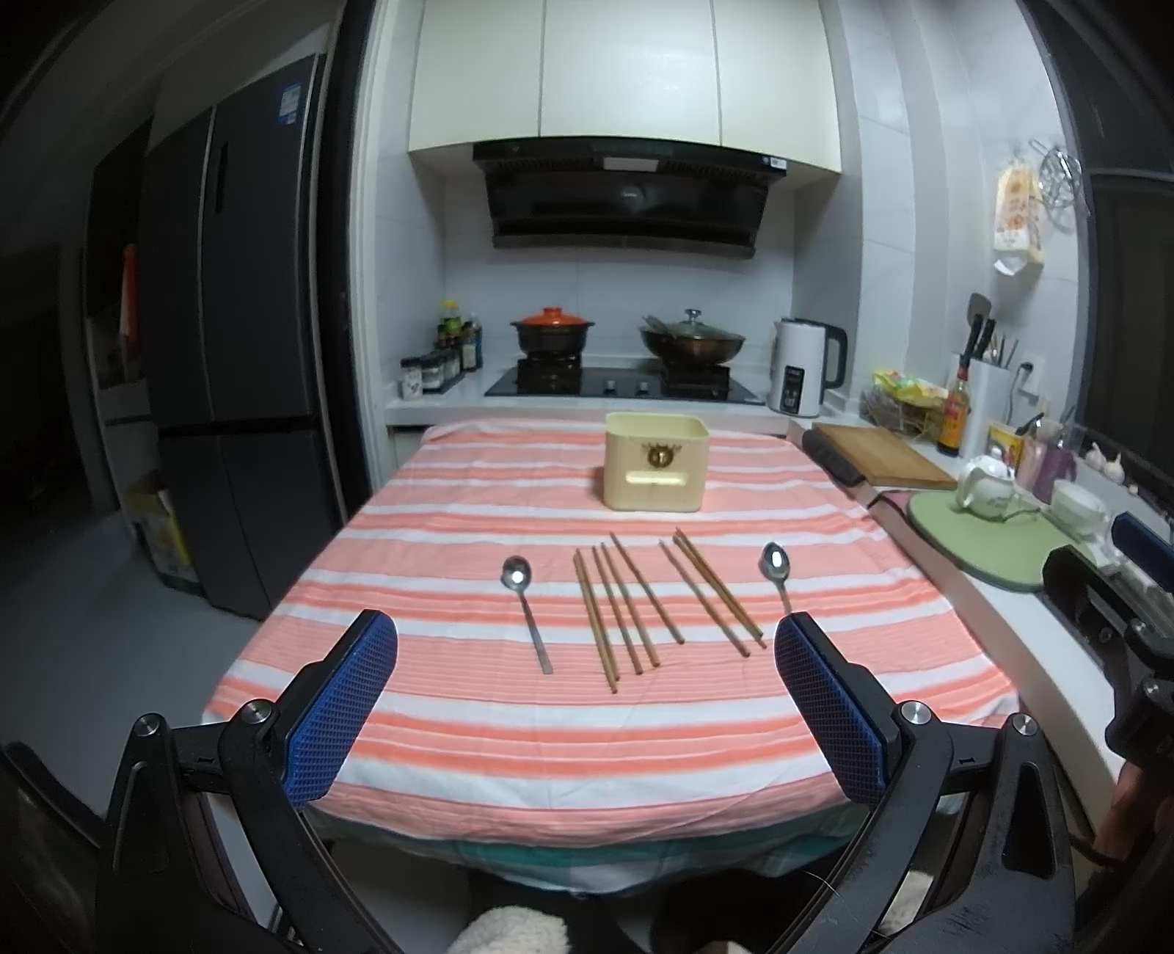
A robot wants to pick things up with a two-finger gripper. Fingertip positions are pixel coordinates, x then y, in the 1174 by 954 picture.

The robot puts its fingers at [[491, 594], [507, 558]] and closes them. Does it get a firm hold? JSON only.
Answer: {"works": false, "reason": "slips"}

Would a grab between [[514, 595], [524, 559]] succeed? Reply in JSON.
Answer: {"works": true}

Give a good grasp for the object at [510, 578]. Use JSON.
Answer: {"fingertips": [[495, 578], [539, 575]]}

